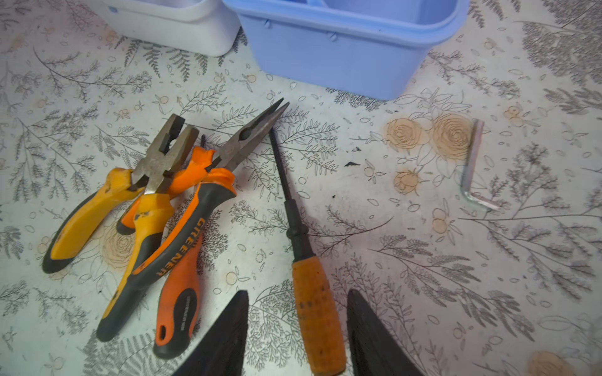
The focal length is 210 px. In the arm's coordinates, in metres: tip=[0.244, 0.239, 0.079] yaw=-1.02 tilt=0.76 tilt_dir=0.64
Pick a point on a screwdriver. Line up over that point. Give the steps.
Screwdriver: at (314, 302)
Where the gripper would land: (300, 285)
Error right in the image ~ 0.009 m
Error up in the image ~ -0.008 m
Image right, in the arm's axes = (cos(yaw), sin(yaw)) = (cos(-1.02), sin(-1.02)) = (0.523, -0.852)
Image up, in the arm's axes = (-sin(yaw), cos(yaw)) = (0.852, 0.523)
Move = error right * image right + error up * image up = 0.009 * (0.523, -0.852) + (-0.008) * (0.852, 0.523) = (-0.002, -0.012) m
Goal = tip + move = (0.244, 0.239) + (-0.002, -0.012) = (0.242, 0.227) m
Length of the move = sqrt((-0.002)**2 + (-0.012)**2) = 0.012 m
Lined up already (within 0.02 m)? 0.012 < 0.02, so yes
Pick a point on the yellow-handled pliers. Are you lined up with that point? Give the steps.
Yellow-handled pliers: at (149, 179)
Where the gripper would land: (300, 285)
Error right in the image ~ -0.114 m
Error up in the image ~ 0.070 m
Image right, in the arm's axes = (cos(yaw), sin(yaw)) = (cos(-1.02), sin(-1.02)) = (0.523, -0.852)
Image up, in the arm's axes = (-sin(yaw), cos(yaw)) = (0.852, 0.523)
Move = error right * image right + error up * image up = -0.114 * (0.523, -0.852) + 0.070 * (0.852, 0.523) = (0.000, 0.134) m
Goal = tip + move = (0.244, 0.239) + (0.000, 0.134) = (0.244, 0.373) m
Length of the move = sqrt(0.000**2 + 0.134**2) = 0.134 m
Lined up (within 0.02 m)? 0.134 >= 0.02, so no
